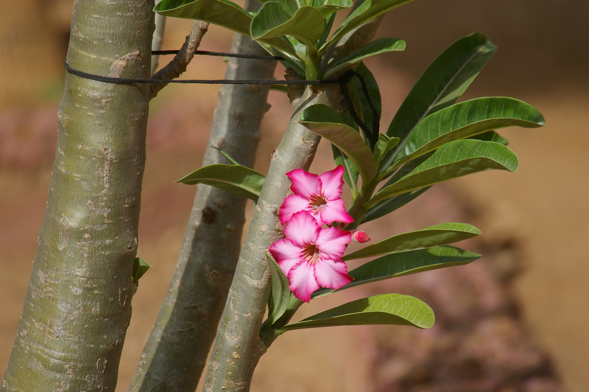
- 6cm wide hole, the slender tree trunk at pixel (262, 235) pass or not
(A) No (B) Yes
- (B)
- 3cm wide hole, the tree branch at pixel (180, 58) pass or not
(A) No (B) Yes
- (B)
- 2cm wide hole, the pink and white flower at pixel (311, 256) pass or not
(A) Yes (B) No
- (B)
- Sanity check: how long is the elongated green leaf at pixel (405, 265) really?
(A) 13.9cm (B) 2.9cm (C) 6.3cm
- (A)
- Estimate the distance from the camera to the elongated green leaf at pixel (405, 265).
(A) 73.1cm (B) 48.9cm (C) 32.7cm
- (B)
